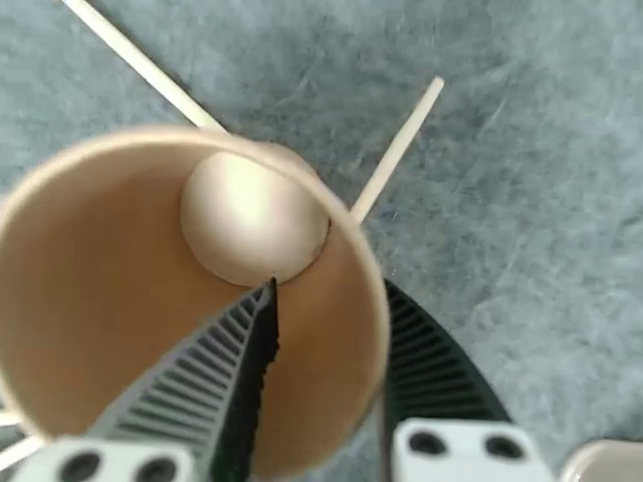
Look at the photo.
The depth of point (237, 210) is 6 in.
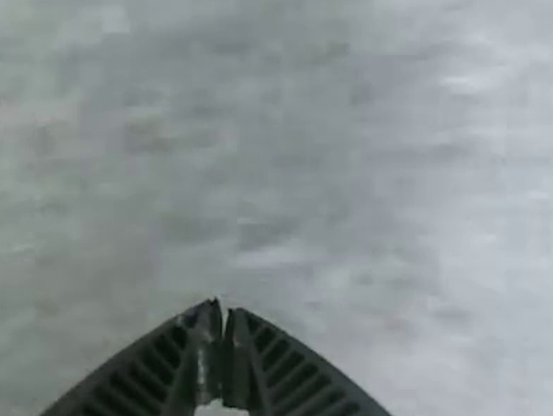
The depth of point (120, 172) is 6 in.
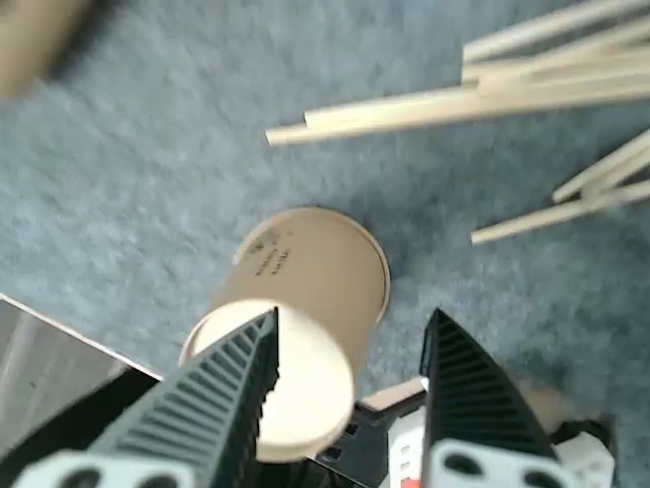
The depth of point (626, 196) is 8 in.
